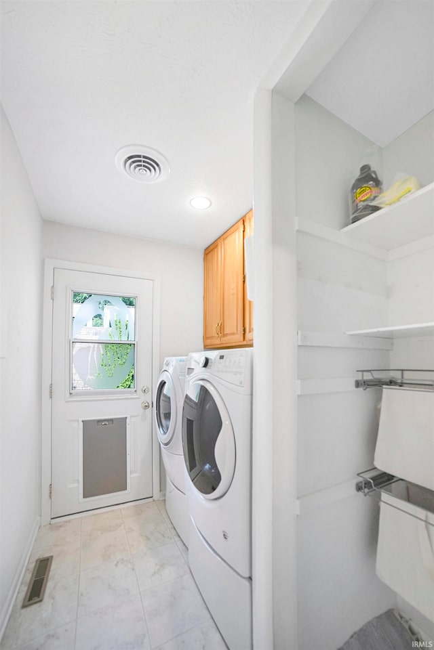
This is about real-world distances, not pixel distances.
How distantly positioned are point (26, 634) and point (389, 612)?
1.60 metres

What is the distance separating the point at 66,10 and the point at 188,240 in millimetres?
1748

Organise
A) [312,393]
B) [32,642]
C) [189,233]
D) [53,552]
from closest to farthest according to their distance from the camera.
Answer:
[312,393], [32,642], [53,552], [189,233]

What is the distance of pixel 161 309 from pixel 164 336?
0.83ft

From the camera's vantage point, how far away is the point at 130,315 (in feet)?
8.17

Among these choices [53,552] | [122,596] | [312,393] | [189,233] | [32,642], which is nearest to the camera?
[312,393]

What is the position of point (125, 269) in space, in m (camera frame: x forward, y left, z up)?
(2.48, 0.81, 0.50)

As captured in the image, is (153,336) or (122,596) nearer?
(122,596)

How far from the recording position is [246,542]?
1078 millimetres

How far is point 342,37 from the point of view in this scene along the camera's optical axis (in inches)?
34.8

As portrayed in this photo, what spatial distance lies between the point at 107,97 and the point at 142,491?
268cm

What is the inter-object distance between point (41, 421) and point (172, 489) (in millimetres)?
1107

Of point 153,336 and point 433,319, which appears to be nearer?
point 433,319

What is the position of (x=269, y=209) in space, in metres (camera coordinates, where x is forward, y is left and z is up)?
(1.00, -0.19, 0.41)

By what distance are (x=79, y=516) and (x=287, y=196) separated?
262cm

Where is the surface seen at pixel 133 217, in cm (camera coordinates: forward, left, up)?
(218, 65, 84)

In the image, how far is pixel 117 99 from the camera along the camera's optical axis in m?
1.18

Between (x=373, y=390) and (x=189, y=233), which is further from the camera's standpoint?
(x=189, y=233)

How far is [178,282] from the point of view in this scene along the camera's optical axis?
2.70 meters

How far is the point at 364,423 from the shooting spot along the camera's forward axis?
1.20m

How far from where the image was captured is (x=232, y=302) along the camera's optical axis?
2.23 meters

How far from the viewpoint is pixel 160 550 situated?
178cm

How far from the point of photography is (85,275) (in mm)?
2334
